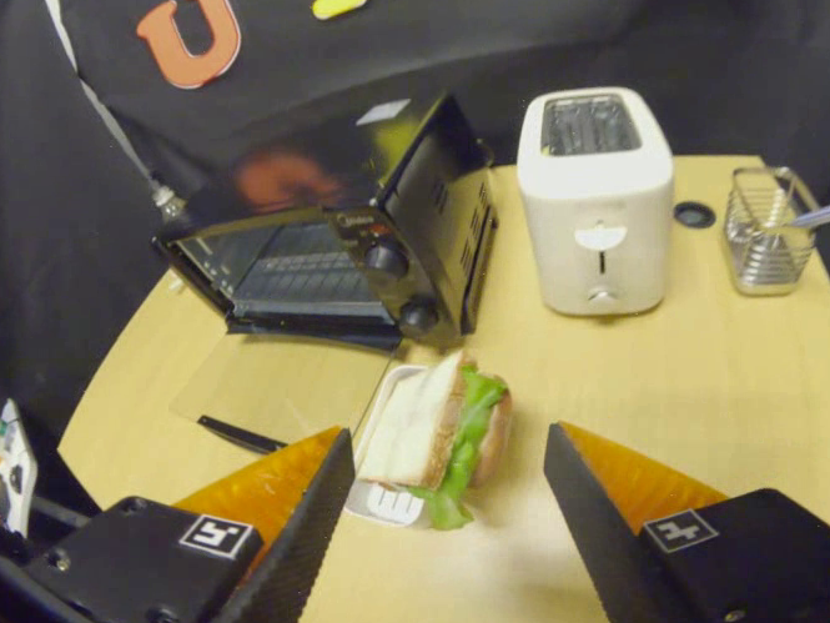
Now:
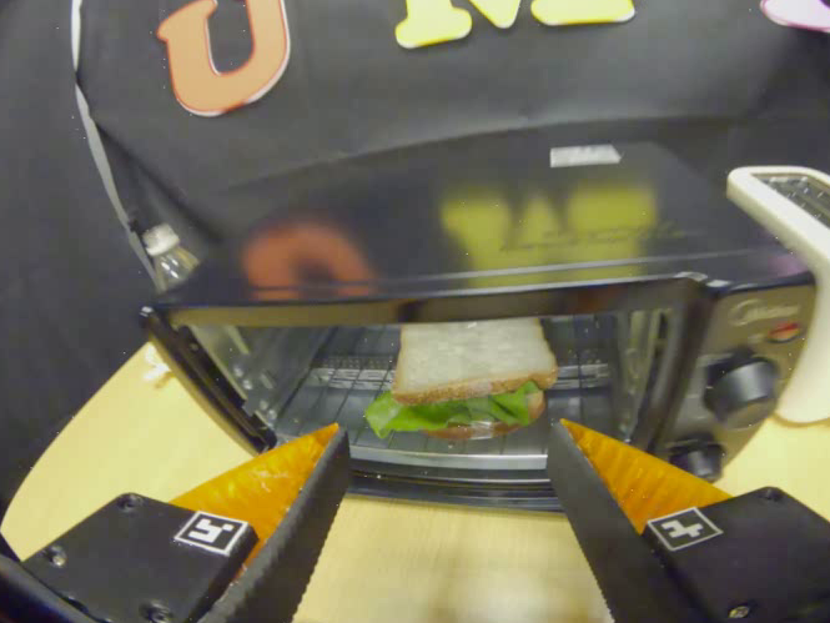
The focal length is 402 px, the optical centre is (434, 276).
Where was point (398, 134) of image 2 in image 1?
[330, 84]
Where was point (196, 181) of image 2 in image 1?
[196, 135]
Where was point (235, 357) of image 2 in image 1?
[204, 256]
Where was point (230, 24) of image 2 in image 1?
[190, 19]
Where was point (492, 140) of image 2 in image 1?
[398, 81]
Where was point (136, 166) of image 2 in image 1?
[148, 132]
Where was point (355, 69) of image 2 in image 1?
[290, 40]
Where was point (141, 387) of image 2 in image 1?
[163, 300]
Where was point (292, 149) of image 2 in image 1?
[259, 104]
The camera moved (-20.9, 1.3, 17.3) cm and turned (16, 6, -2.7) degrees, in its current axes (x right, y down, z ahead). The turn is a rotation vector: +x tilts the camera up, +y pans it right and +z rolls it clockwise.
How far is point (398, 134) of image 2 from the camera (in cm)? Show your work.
Same point in image 1: (330, 84)
Lens distortion: too large to triangulate
Estimated depth ≈ 58.2 cm
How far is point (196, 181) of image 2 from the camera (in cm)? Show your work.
Same point in image 1: (196, 135)
Lens distortion: too large to triangulate
Estimated depth ≈ 67.8 cm
